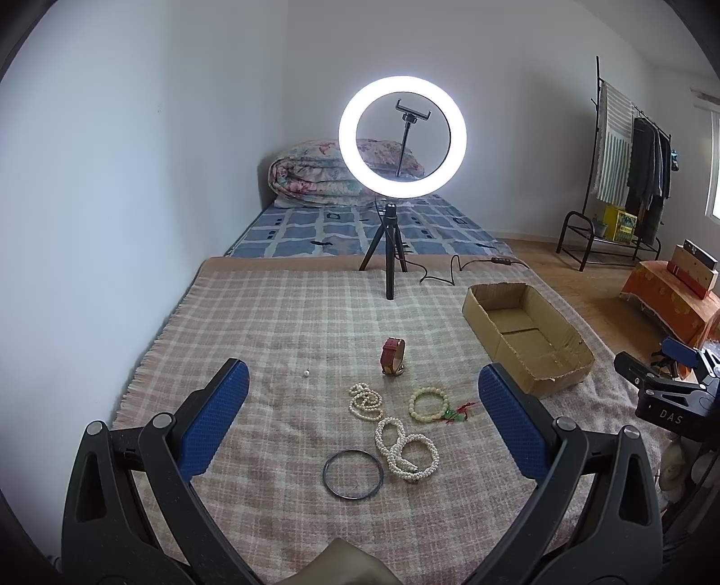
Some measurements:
Prompt: Between the thick white bead coil located at (406,449) and the spot at pixel (562,327), how far is it? (Unit: centimetres) Roughly is fine.
Response: ~38 centimetres

Prompt: Between the checked blanket located at (279,324) and the tripod located at (390,251), how far is it? (Unit: centimetres) Roughly is fine.
Response: ~28 centimetres

Prompt: Between the spot at pixel (468,163) and the red-strapped watch located at (393,357), how far is it? (Unit: centimetres) Roughly is fine.
Response: ~175 centimetres

Prompt: Between the folded quilt located at (315,176) and the spot at pixel (300,268), how far is it? (Unit: centimetres) Roughly is fine.
Response: ~69 centimetres

